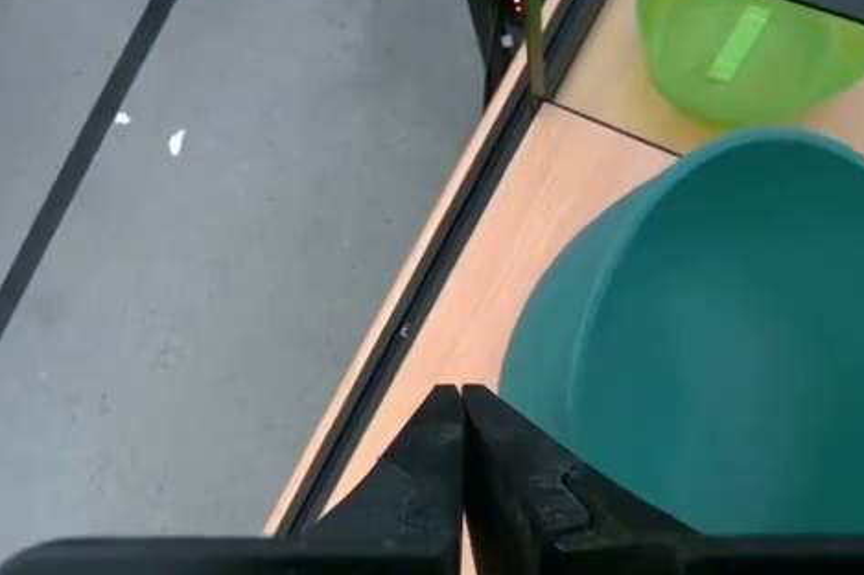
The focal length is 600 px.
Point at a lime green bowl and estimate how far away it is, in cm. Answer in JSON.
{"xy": [752, 58], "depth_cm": 31.0}
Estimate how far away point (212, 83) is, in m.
1.366
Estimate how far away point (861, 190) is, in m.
0.159
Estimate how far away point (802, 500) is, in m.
0.185
